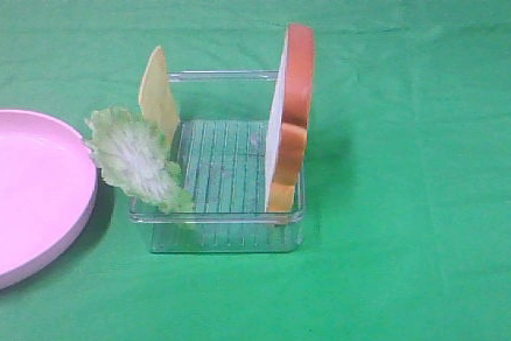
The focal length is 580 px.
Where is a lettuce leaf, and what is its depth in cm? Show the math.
Location: (127, 145)
Edges: (108, 109), (160, 209)
Apparent size = sqrt((160 - 108)^2 + (209 - 109)^2) = 113 px
Real size: about 8.9 cm
Depth = focal length * real size / apparent size = 580 * 8.9 / 113 = 45.7 cm
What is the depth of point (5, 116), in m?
0.54
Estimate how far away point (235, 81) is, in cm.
58.2
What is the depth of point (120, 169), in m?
0.42
